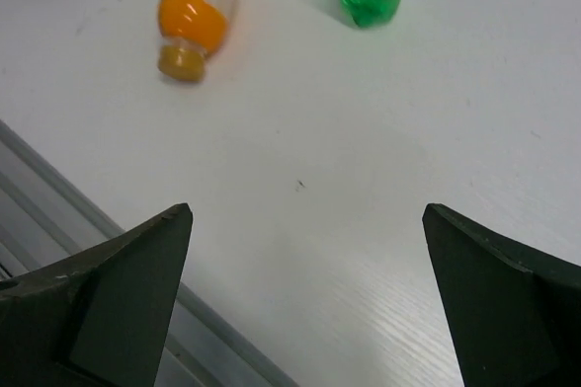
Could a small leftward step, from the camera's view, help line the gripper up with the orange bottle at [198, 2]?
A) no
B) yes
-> B) yes
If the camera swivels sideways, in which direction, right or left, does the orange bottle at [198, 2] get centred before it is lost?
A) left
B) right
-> A) left
